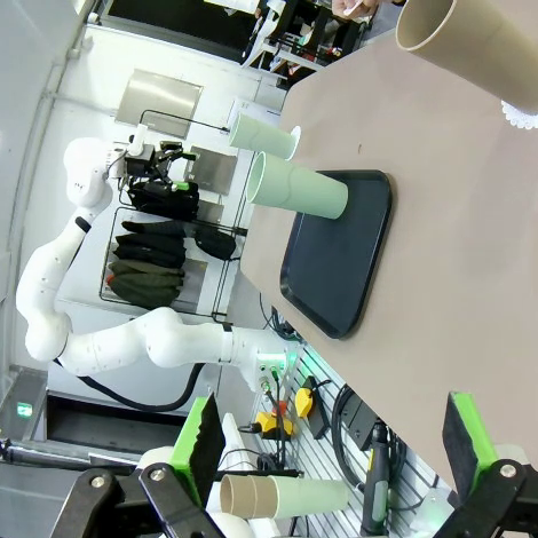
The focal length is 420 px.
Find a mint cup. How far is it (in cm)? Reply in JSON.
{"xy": [281, 183], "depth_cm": 63.0}
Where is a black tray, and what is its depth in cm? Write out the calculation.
Position in the image: (332, 254)
Opposite edges: (312, 321), (356, 170)
Size in the image = sqrt((356 - 312)^2 + (321 - 170)^2) = 157 px
Physical size ≈ 26.5 cm
Distance = focal length * physical size / size in the image = 420 * 26.5 / 157 = 70.9 cm
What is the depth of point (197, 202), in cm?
414.8
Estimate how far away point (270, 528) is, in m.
0.938
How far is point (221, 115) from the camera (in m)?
4.117
